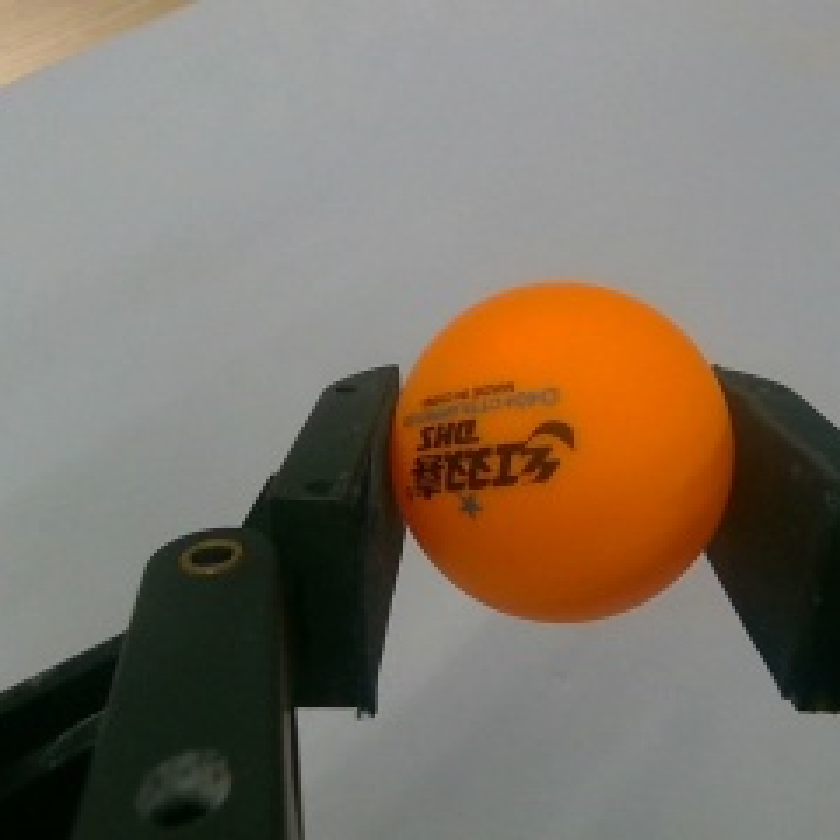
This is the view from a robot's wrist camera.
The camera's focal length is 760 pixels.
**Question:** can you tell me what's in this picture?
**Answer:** a dark gripper is holding an orange table tennis ball with printed lettering over a plain pale grey surface.

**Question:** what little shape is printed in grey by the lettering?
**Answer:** a small star

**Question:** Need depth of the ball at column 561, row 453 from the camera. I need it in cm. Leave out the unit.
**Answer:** 8.0

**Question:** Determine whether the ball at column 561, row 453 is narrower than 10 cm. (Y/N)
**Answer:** Y.

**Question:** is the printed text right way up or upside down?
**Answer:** upside down

